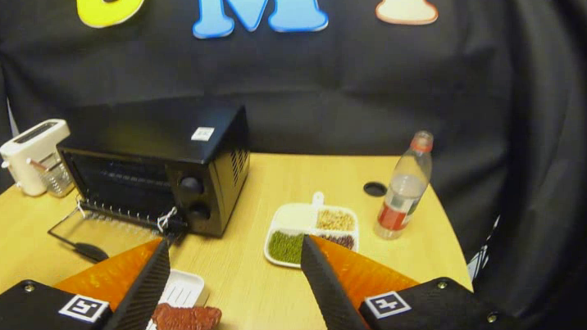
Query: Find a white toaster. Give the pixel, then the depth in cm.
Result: (33, 155), 42.4cm
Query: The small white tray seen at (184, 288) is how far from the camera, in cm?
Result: Roughly 32.7cm from the viewpoint.
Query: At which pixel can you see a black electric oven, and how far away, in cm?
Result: (165, 168), 34.5cm
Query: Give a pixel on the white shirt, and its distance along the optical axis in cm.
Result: I can't tell, because I don't see any white shirt.
